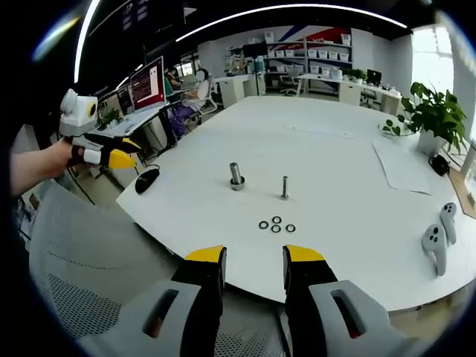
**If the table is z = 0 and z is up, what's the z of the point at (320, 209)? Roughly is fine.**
0 centimetres.

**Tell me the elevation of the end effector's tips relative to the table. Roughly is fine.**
14 centimetres.

